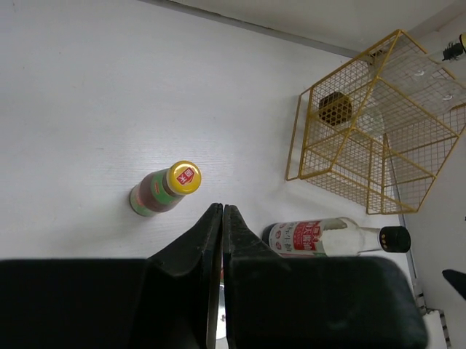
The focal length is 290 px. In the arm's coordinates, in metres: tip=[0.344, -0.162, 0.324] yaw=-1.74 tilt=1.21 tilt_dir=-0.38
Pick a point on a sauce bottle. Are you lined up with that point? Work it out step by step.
Sauce bottle: at (162, 188)
Where the gripper would land if lowered vertically: (128, 238)
Gap right in the image ≈ 0.007 m
Gap up in the image ≈ 0.045 m
Image right, in the arm's axes = (cos(yaw), sin(yaw)) = (cos(-1.74), sin(-1.74)) = (-0.168, -0.986)
Image up, in the arm's axes = (-sin(yaw), cos(yaw)) = (0.986, -0.168)
Move = gap right × image right + gap up × image up = 0.007 × (-0.168, -0.986) + 0.045 × (0.986, -0.168) = (0.043, -0.014) m
New position = tip + move = (0.344, -0.162) + (0.043, -0.014) = (0.387, -0.176) m
Length of the move = √(0.043² + (-0.014)²) = 0.045 m
Lined up (within 0.02 m)? 0.045 ≥ 0.02, so no
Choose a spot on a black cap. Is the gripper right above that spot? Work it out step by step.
Black cap: at (394, 238)
Where the gripper would land if lowered vertically: (128, 238)
Gap right in the image ≈ 0.253 m
Gap up in the image ≈ -0.007 m
Image right, in the arm's axes = (cos(yaw), sin(yaw)) = (cos(-1.74), sin(-1.74)) = (-0.168, -0.986)
Image up, in the arm's axes = (-sin(yaw), cos(yaw)) = (0.986, -0.168)
Move = gap right × image right + gap up × image up = 0.253 × (-0.168, -0.986) + (-0.007) × (0.986, -0.168) = (-0.049, -0.248) m
New position = tip + move = (0.344, -0.162) + (-0.049, -0.248) = (0.295, -0.410) m
Length of the move = √((-0.049)² + (-0.248)²) = 0.253 m
Lined up (within 0.02 m)? 0.253 ≥ 0.02, so no
